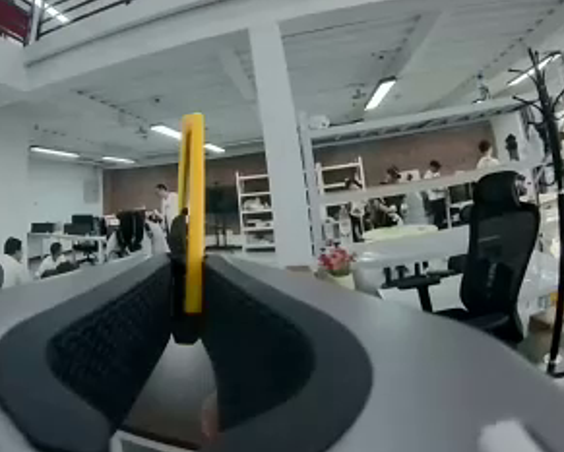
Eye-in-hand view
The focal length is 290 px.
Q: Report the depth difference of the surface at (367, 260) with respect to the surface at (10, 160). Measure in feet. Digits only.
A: -2.8
